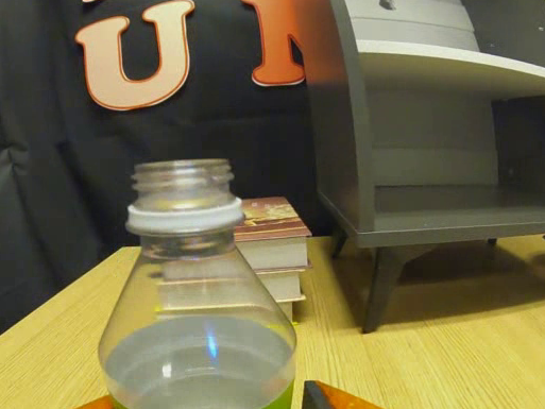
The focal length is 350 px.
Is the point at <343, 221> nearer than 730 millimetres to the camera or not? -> Yes.
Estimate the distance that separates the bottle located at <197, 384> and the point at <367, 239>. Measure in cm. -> They're about 24.5 centimetres apart.
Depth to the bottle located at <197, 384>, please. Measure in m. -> Depth: 0.082 metres.
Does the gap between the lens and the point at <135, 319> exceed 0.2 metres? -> No.
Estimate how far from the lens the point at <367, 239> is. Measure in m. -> The point at <367, 239> sits about 0.301 metres away.
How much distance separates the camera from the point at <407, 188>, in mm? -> Approximately 532 millimetres.
